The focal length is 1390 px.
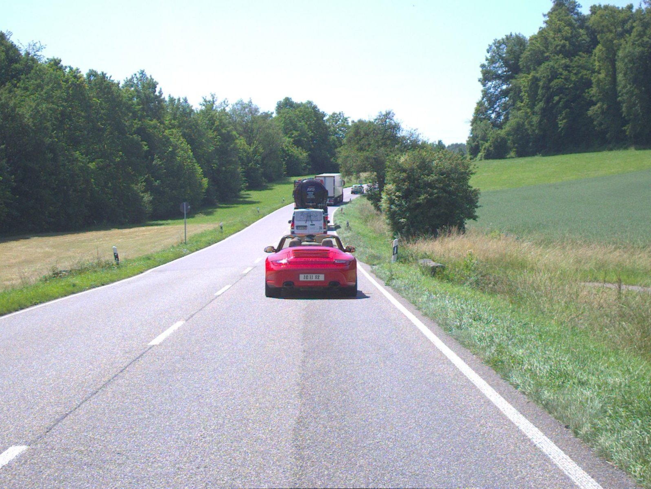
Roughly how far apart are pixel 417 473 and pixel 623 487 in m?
1.26

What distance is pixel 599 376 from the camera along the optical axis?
549 inches

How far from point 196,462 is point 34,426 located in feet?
7.42

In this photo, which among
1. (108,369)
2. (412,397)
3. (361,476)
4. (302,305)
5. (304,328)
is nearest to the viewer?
(361,476)

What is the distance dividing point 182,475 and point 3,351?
9.92m

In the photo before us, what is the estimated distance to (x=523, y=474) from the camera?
8610 millimetres

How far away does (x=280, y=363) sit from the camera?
1538 centimetres

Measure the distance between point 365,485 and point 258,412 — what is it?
321 cm

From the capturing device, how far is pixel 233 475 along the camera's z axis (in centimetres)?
851

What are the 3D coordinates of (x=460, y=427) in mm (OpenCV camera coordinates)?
(1027, 1382, 10628)

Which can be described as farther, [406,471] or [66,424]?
[66,424]

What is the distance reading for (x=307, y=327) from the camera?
2073 centimetres

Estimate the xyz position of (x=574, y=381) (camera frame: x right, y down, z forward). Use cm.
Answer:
(219, 120, 1229)

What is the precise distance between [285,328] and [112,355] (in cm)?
408

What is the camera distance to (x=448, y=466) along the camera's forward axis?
8872mm

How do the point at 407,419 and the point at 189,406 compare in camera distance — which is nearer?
the point at 407,419

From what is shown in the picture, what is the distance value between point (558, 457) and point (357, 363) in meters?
6.20

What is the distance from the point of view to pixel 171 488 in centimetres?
819

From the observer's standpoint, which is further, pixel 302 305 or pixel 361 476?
pixel 302 305

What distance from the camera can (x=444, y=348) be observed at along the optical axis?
689 inches

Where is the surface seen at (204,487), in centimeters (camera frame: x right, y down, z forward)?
(-71, 142, 821)

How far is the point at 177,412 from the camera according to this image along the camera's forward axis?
11.4 metres

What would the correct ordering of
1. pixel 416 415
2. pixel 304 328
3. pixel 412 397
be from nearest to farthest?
pixel 416 415, pixel 412 397, pixel 304 328
